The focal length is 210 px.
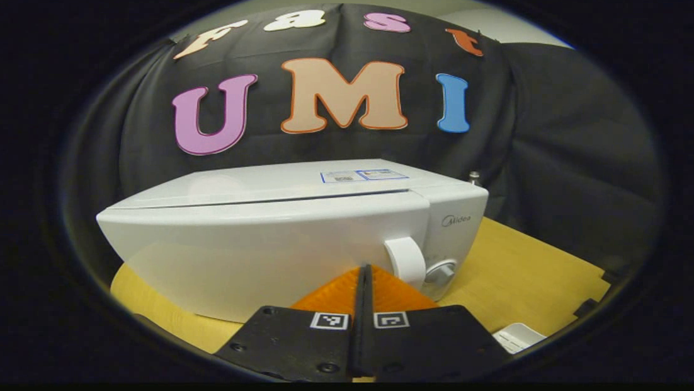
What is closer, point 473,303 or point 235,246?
point 235,246

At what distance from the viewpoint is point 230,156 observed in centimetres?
48.4

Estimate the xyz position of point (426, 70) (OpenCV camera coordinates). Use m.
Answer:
(0.253, -0.470, 0.502)

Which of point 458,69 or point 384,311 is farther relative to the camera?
point 458,69

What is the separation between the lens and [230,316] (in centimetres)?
15.7

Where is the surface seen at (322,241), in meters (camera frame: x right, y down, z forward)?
(-0.017, 0.034, 0.128)

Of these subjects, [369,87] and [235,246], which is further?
[369,87]

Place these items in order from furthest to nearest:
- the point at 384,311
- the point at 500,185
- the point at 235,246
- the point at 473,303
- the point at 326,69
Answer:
the point at 500,185 → the point at 326,69 → the point at 473,303 → the point at 235,246 → the point at 384,311

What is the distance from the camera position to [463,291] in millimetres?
262

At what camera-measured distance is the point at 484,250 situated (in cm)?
37.4

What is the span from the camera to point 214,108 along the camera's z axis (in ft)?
1.39

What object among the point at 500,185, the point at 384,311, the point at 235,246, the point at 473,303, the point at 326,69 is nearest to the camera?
the point at 384,311

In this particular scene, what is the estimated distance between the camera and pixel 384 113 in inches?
21.29

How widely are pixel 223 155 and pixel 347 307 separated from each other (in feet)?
1.83

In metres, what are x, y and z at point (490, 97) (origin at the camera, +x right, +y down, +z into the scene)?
(0.523, -0.417, 0.518)

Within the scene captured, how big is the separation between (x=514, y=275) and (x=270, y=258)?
44.6 centimetres

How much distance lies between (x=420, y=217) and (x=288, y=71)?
0.55 meters

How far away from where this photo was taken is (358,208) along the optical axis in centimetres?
12.9

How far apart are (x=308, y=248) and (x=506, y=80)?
0.90 m

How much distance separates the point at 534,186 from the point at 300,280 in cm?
84.0

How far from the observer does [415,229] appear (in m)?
0.14

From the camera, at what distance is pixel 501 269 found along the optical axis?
29.9cm

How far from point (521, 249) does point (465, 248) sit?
0.39 meters
